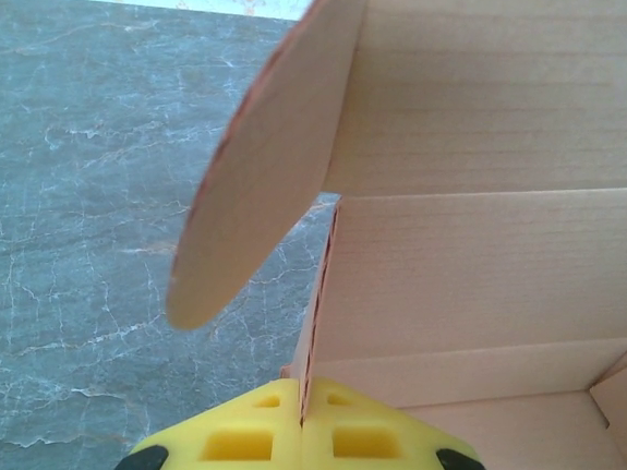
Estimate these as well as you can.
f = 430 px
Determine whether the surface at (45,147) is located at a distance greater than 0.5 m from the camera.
No.
